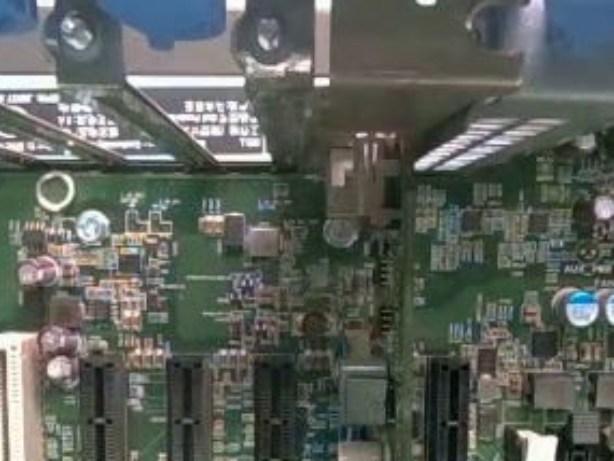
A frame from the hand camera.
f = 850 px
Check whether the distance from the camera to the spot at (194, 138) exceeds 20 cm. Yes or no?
No

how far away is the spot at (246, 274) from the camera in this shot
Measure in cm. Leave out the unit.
20.2

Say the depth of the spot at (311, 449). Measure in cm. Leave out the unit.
20.1

